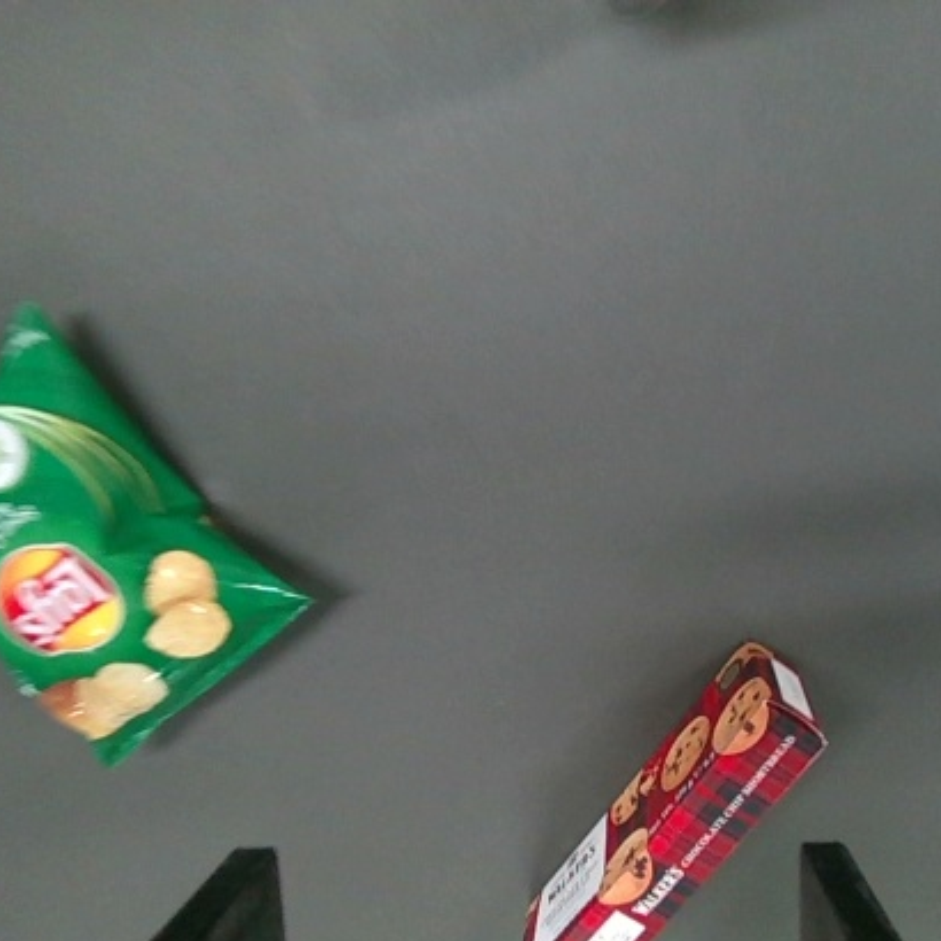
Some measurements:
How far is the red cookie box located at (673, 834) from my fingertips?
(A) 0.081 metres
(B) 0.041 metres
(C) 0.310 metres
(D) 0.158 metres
(C)
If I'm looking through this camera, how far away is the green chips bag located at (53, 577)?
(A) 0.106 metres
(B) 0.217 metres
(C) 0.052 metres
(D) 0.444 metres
(D)
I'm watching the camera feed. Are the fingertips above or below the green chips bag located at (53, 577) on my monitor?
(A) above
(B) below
(B)
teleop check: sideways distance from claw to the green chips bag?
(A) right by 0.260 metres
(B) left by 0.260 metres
(B)
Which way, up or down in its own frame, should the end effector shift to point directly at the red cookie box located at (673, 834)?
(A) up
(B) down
(B)
